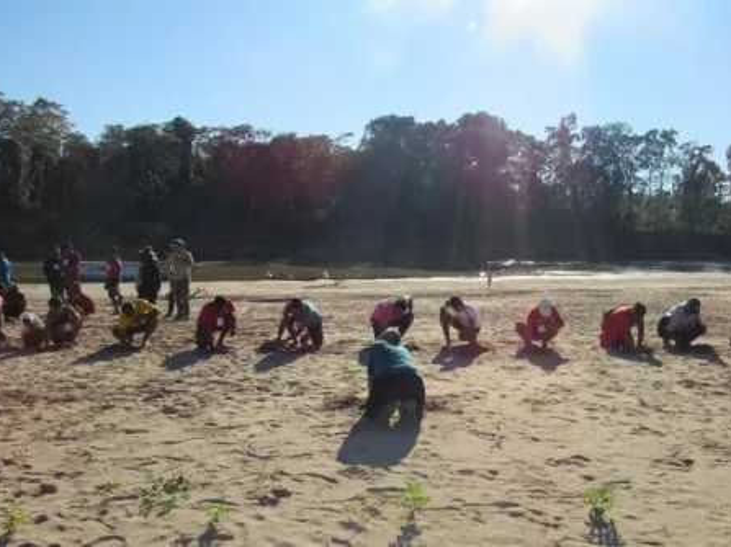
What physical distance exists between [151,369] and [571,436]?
5.77 metres

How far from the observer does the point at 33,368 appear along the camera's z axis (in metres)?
10.1

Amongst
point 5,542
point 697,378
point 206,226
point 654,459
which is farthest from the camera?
point 206,226

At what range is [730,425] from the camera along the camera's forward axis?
7445 mm

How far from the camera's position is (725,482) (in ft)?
18.9

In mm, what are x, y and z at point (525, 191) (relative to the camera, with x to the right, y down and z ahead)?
(14897, -7601, 69138)

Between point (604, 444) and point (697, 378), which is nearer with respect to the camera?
point (604, 444)

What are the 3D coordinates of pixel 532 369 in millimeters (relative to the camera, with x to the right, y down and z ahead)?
(2309, 1335, 10297)

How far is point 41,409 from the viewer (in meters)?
7.77

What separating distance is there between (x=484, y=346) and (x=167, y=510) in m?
7.70

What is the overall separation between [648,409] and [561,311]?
35.2 ft

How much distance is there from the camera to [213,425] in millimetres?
7232

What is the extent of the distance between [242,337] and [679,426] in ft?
25.9

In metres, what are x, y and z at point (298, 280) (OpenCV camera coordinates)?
(-2.91, 0.28, 32.29)

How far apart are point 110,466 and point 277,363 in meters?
4.72

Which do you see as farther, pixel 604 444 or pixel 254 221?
pixel 254 221

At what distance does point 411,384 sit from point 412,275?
2929 cm

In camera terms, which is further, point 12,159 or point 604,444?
point 12,159

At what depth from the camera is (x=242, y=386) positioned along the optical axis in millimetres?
9036

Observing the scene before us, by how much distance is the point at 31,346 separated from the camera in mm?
11658

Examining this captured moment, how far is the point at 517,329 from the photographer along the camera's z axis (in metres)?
12.3

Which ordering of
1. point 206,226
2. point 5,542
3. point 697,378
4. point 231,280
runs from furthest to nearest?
point 206,226
point 231,280
point 697,378
point 5,542

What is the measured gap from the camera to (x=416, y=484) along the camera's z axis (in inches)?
219
